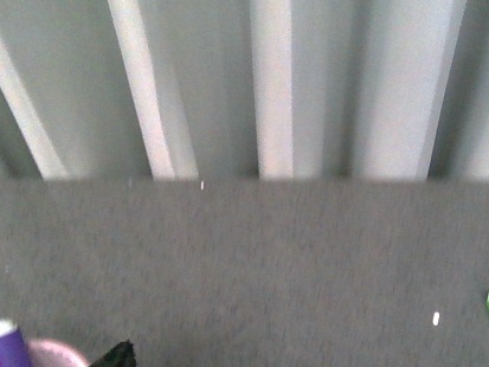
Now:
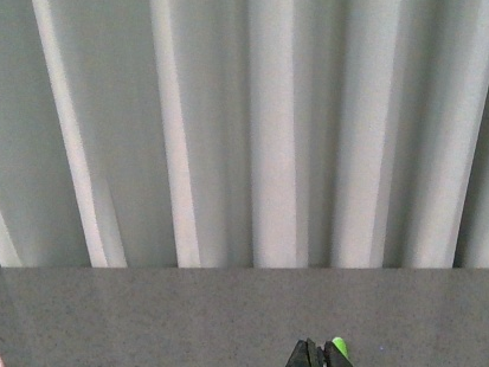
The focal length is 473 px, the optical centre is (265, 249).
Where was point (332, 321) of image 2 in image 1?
[477, 260]
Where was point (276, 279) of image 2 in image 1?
[391, 197]
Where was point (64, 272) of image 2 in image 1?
[123, 187]
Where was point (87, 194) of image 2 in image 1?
[148, 88]
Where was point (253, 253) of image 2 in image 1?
[355, 160]
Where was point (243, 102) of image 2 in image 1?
out of view
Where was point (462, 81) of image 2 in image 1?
out of view
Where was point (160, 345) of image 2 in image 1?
[264, 293]
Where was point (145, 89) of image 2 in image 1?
out of view
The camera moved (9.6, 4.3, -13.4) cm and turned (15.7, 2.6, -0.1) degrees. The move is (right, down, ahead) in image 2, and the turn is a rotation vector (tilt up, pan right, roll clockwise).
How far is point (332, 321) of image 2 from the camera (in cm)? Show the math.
Same point in image 1: (477, 260)
Lens distortion: small
Without the rotation = (477, 260) rotated by (-15.7, -2.6, 0.1) degrees = (460, 393)
Parallax in x = 460 - 332 = 128 px
Pixels from centre = 460 - 265 = 195 px
Depth = (focal length * move right - pixels from centre * move ahead) / parallax = (473 * 9.6 - 195 * (-13.4)) / 128 = (4540.8 - (-2613)) / 128 = 7153.8 / 128 = 55.9 cm
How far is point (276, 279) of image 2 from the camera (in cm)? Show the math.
Same point in image 1: (391, 197)
Lens distortion: small
Without the rotation = (391, 197) rotated by (-15.7, -2.6, 0.1) degrees = (369, 328)
Parallax in x = 369 - 276 = 93 px
Pixels from centre = 369 - 265 = 104 px
Depth = (focal length * move right - pixels from centre * move ahead) / parallax = (473 * 9.6 - 104 * (-13.4)) / 93 = (4540.8 - (-1393.6)) / 93 = 5934.4 / 93 = 63.8 cm
